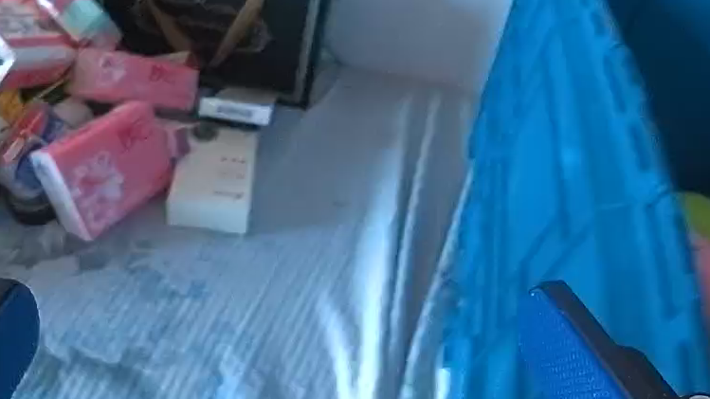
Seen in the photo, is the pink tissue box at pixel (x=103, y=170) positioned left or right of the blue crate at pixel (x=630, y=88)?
left
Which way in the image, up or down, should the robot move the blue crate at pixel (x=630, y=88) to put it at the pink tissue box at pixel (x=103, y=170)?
down
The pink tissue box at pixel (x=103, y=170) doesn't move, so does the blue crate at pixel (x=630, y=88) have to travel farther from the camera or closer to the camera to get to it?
farther
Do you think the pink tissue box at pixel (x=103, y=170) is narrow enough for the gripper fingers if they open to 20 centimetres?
yes
